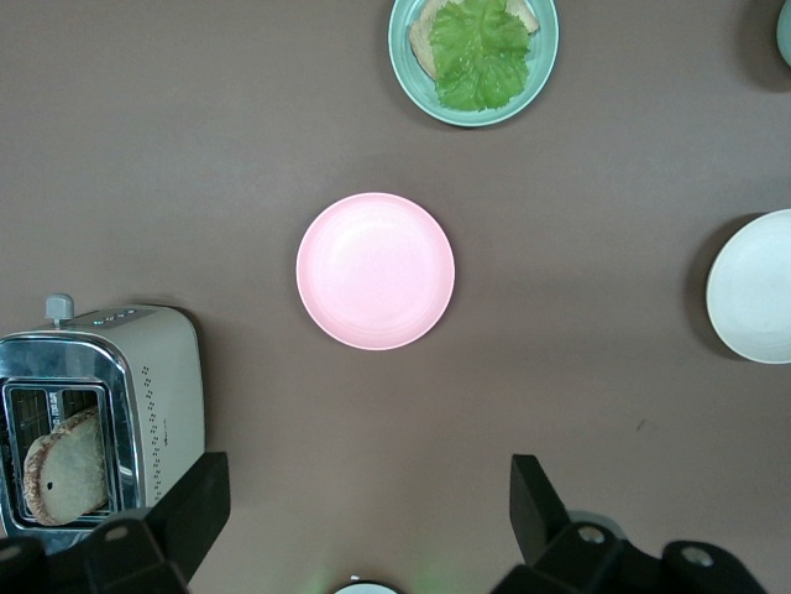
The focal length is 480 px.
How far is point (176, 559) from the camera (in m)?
0.117
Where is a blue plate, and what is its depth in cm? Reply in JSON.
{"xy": [418, 86], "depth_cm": 57.0}
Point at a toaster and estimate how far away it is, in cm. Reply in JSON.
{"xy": [127, 359], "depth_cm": 47.9}
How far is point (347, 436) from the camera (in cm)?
66.0
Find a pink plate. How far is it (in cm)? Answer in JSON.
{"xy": [375, 259], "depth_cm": 61.8}
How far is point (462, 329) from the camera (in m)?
0.634
